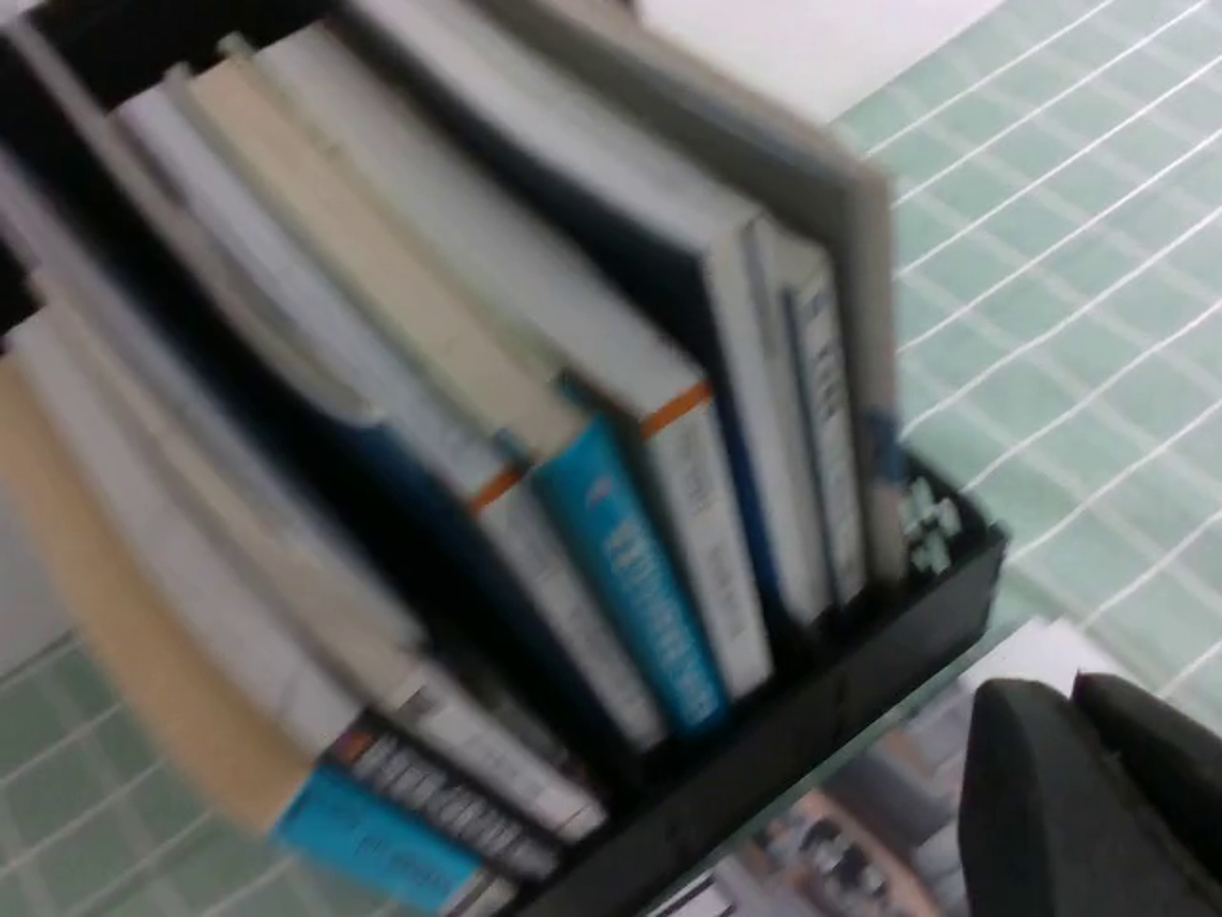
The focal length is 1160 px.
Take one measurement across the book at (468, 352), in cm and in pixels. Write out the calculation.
Real size: about 24.2 cm
Opposite edges: (237, 53), (719, 678)
Size in pixels = sqrt((719 - 237)^2 + (678 - 53)^2) = 789 px
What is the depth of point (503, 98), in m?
0.274
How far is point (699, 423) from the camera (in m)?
0.266
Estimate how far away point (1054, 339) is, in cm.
61.6
